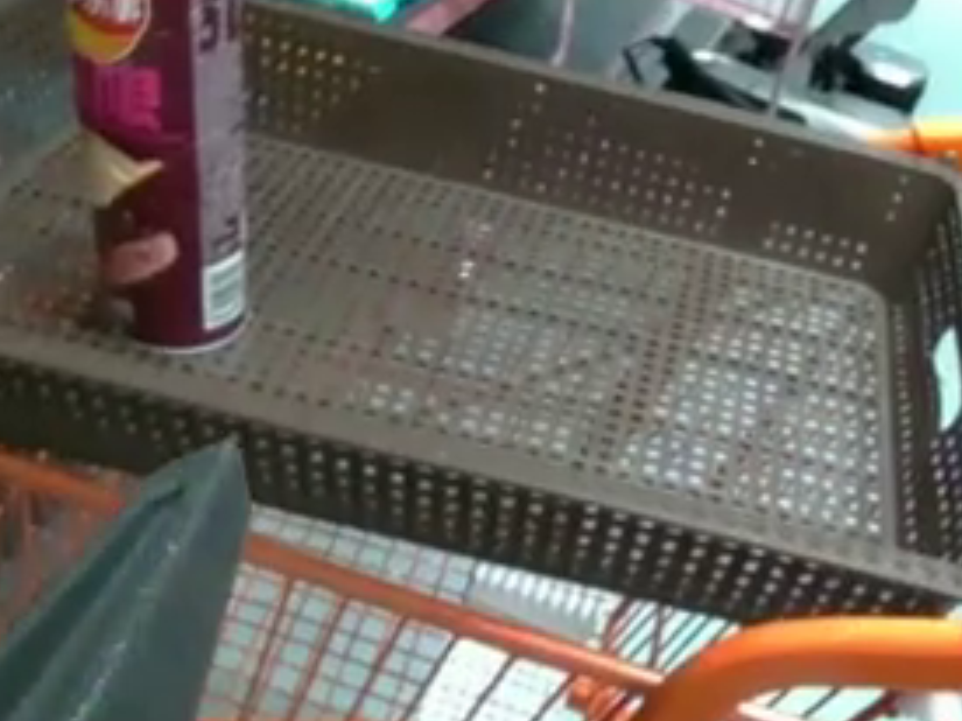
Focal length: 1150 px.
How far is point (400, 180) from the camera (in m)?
0.650
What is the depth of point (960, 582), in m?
0.400
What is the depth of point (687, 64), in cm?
202.3
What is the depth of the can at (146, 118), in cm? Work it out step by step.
Real span ≈ 6.4 cm
Edges: (79, 120), (247, 116)
Span in the image = √((247 − 79)² + (120 − 116)²) = 168 px
Depth = focal length × real span ÷ span in the image = 1150 × 6.4 ÷ 168 = 43.8 cm
